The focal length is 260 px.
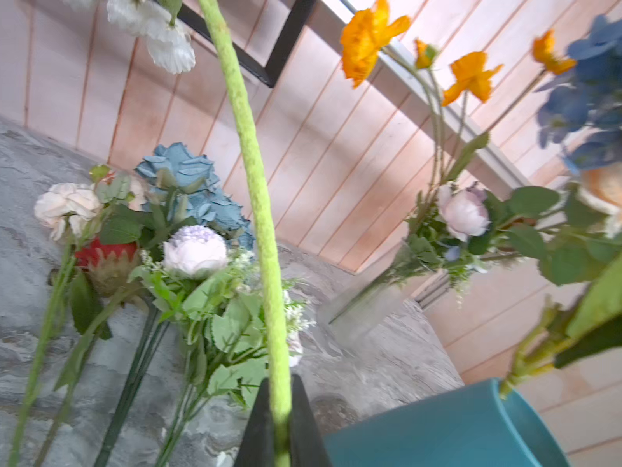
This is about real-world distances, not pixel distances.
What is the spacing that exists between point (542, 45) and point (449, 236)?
187 mm

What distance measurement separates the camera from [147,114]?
16.36 inches

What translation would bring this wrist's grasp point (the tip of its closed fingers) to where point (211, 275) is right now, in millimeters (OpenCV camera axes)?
(-79, -18, 134)

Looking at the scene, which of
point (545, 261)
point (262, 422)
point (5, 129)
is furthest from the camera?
point (5, 129)

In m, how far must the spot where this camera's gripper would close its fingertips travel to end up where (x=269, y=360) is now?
0.024

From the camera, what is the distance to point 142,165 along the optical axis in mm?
287

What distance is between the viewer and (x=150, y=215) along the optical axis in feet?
0.934

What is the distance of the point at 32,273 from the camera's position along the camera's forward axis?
24.0cm

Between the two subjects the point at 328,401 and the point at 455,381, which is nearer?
the point at 328,401

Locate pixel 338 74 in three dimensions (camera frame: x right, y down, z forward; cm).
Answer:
(4.4, -25.3, 46.3)

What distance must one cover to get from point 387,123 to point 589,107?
0.331m

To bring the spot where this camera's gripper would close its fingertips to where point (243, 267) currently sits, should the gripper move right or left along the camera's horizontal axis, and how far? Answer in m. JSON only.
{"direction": "left", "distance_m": 0.059}

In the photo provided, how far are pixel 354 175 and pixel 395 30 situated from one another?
32.9 centimetres

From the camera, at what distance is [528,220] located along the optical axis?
12.23 inches

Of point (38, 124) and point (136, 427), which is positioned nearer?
point (136, 427)

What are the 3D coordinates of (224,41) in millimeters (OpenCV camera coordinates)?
(-31, -62, 89)

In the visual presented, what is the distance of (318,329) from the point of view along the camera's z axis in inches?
18.29

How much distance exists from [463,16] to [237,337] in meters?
0.566

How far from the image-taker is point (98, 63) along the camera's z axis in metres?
0.361

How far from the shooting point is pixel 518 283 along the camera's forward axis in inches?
28.73

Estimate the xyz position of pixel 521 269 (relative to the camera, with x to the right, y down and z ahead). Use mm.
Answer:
(533, 87, 738)

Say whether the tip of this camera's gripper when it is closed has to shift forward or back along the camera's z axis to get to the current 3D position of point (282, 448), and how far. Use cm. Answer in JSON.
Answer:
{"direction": "back", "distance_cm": 2.3}

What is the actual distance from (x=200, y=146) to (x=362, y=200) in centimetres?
36.8

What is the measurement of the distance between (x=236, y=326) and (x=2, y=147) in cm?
40.4

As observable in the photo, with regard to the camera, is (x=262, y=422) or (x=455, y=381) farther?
(x=455, y=381)

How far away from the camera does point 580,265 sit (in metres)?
0.281

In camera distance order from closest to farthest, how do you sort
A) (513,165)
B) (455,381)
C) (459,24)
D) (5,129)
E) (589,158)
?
1. (589,158)
2. (5,129)
3. (459,24)
4. (513,165)
5. (455,381)
